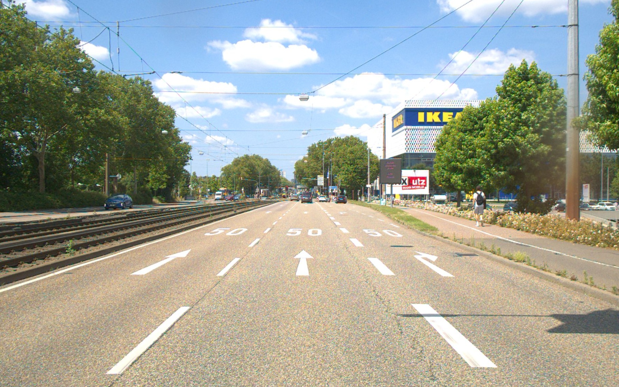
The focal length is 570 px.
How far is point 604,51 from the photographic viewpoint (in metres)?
15.7

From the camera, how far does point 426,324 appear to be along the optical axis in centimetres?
703

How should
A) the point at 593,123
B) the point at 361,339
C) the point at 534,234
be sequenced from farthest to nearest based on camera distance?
the point at 534,234, the point at 593,123, the point at 361,339

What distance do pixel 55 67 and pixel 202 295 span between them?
162ft

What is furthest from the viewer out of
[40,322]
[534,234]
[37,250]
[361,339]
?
[534,234]

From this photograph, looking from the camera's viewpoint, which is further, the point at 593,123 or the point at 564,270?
the point at 593,123

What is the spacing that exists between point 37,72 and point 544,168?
1455 inches

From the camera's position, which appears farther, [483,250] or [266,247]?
[266,247]

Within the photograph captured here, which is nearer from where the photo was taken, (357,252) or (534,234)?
(357,252)

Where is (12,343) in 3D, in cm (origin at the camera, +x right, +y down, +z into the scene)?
(-320, 154, 623)

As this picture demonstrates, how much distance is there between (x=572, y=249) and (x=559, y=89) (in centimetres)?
1479

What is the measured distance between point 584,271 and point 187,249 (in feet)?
34.2

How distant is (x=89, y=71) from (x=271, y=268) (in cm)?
4992

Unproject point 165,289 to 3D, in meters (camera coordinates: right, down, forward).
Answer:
(-2.42, 1.54, 9.65)

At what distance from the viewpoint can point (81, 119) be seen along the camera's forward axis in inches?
2178

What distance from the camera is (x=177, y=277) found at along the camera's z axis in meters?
11.1

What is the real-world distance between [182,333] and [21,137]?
2168 inches

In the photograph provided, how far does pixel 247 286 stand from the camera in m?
10.0

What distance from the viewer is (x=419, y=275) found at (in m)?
11.3

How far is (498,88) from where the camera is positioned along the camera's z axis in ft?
89.1

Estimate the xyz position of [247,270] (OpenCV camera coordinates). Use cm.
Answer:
(-132, 156, 1216)

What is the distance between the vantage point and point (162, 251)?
1600 cm

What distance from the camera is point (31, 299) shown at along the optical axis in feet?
28.7
